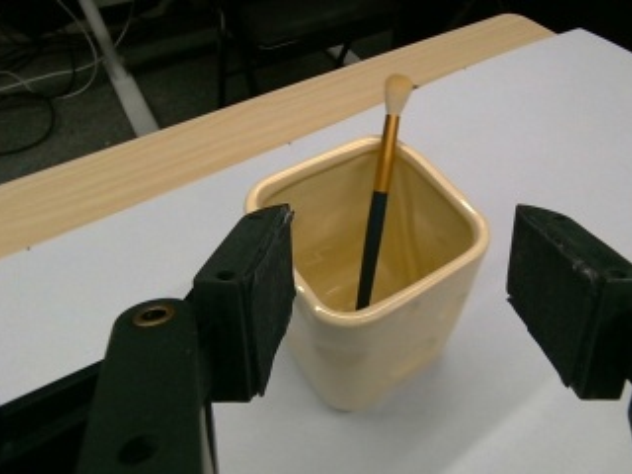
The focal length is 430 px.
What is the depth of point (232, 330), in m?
0.075
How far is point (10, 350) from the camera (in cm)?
24.1
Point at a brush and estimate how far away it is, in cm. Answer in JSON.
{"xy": [380, 202], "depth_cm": 19.9}
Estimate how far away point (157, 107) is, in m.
1.392
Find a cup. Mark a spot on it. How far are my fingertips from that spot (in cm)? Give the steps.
Where the fingertips would meet: pixel (413, 244), depth ≈ 11.2 cm
Cup: pixel (392, 305), depth ≈ 14.7 cm
Ahead = object depth - fingertip depth = 14.7 - 11.2 = 3.5 cm
Right of the fingertips ≈ -0.4 cm
Down from the fingertips ≈ 2.1 cm
Total distance = sqrt(ahead^2 + right^2 + down^2) = sqrt(3.5^2 + (-0.4)^2 + 2.1^2) = 4.1 cm
